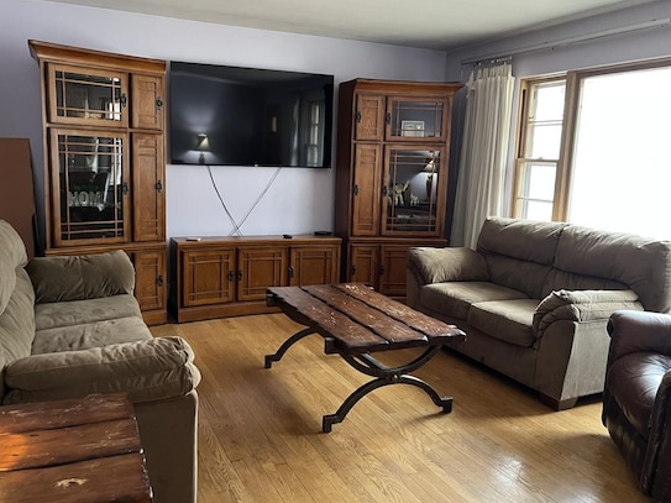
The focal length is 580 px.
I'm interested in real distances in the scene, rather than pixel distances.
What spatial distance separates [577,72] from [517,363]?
2.41 m

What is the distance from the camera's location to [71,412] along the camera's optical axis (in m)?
1.65

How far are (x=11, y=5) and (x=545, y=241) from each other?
423cm

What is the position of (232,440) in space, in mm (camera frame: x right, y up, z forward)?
(-494, -911, 2767)

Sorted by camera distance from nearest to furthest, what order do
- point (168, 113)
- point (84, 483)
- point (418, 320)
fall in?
point (84, 483) < point (418, 320) < point (168, 113)

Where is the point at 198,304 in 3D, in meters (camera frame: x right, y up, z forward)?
(-1.13, -0.44, 4.73)

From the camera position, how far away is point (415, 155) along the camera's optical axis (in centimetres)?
527

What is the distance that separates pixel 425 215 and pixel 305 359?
2061 mm

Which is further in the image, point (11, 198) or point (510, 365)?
point (11, 198)

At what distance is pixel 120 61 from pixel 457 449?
11.3ft

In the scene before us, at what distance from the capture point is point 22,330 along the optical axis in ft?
8.36

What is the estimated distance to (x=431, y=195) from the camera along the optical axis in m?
5.32

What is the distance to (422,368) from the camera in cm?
383

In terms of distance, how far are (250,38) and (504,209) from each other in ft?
8.90

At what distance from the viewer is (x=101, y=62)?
410cm

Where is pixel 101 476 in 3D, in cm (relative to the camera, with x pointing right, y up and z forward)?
(-54, -52, 134)

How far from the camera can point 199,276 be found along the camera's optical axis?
15.4ft

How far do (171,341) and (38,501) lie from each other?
845mm

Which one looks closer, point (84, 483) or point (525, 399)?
point (84, 483)

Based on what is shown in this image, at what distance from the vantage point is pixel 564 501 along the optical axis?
235 cm

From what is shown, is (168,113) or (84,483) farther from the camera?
(168,113)

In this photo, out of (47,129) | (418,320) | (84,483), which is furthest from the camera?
(47,129)

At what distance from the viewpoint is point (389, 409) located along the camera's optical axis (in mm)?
3186
